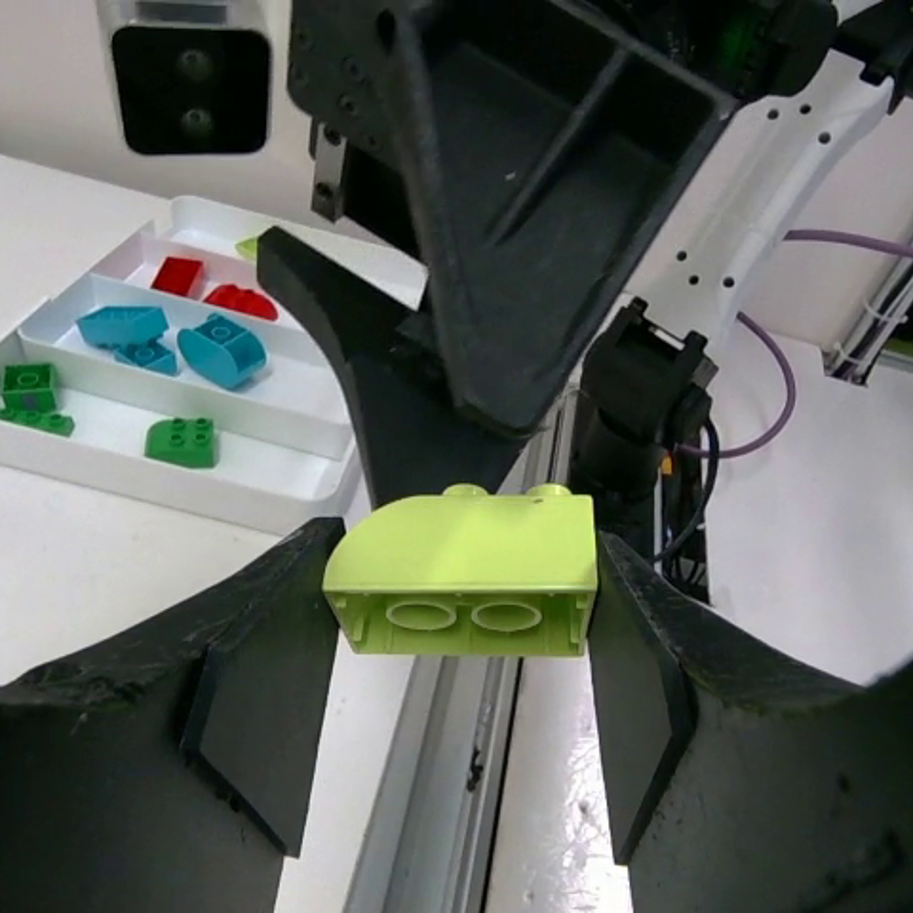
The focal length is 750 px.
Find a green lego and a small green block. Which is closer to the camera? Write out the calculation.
Green lego: pixel (465, 571), depth ≈ 12.8 cm
Small green block: pixel (185, 442), depth ≈ 51.6 cm
Compare the depths: 12.8 < 51.6
Closer: green lego
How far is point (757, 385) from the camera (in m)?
0.750
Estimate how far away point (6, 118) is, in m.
0.811
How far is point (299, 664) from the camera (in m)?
0.116
